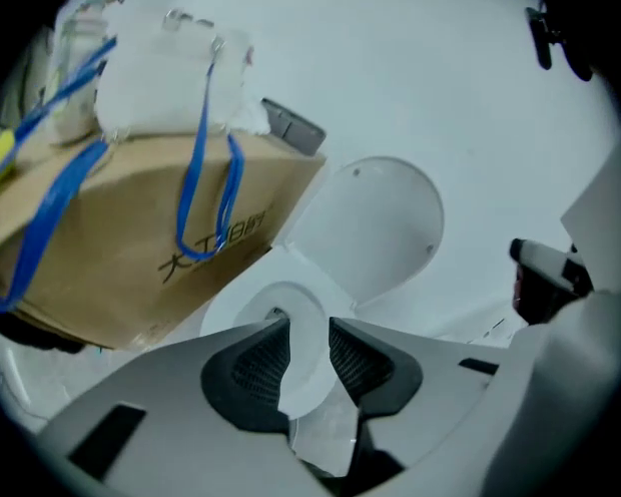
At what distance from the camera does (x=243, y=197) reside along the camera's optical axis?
32.8cm

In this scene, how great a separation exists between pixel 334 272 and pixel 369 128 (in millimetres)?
547

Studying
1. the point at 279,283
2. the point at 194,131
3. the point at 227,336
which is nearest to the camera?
the point at 227,336

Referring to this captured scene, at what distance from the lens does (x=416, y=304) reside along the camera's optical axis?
0.670 meters

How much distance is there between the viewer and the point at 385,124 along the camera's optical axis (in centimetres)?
42.9

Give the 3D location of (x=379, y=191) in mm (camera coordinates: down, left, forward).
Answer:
(-146, -177, 357)

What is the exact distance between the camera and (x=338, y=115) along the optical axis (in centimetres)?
47.6

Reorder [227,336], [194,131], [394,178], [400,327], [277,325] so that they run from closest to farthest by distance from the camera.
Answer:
[227,336], [277,325], [194,131], [394,178], [400,327]

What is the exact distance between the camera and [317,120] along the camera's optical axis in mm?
513

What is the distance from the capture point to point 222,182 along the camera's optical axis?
22.7 cm

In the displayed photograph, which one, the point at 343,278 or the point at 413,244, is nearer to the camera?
the point at 413,244

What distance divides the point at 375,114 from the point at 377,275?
0.577 m

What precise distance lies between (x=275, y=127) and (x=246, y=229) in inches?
15.27

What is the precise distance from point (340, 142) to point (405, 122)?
25.9 centimetres

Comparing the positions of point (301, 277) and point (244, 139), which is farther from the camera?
point (301, 277)

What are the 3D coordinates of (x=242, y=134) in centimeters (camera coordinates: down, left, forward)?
(-28.5, 17.0, 30.8)

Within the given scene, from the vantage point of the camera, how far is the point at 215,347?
0.207 ft

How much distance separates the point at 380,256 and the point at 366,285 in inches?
4.26

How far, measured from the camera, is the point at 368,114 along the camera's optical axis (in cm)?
43.4

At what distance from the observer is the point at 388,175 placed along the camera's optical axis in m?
0.334

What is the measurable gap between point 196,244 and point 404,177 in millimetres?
517

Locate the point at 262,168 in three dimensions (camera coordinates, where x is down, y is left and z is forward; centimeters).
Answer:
(-17.4, 10.4, 30.0)

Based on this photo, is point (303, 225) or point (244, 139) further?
point (303, 225)
